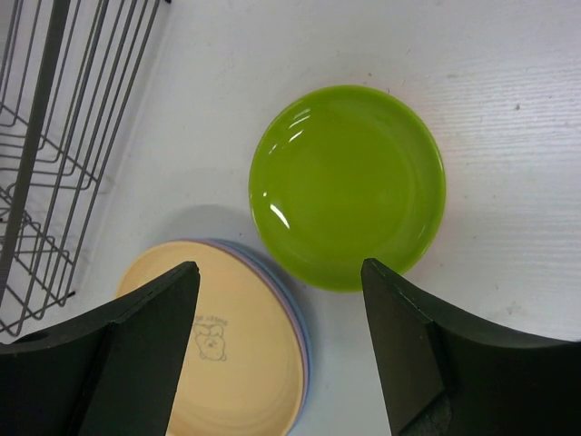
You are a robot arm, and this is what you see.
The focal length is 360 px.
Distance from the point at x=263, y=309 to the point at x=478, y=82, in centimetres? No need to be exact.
Close to 23 cm.
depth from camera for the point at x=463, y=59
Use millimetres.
Depth: 234 mm.
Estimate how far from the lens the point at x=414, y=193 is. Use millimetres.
248 mm or so.
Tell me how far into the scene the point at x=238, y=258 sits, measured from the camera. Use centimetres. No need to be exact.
Estimated at 28 cm.
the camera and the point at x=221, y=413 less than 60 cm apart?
Yes
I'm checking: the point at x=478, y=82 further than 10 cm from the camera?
Yes
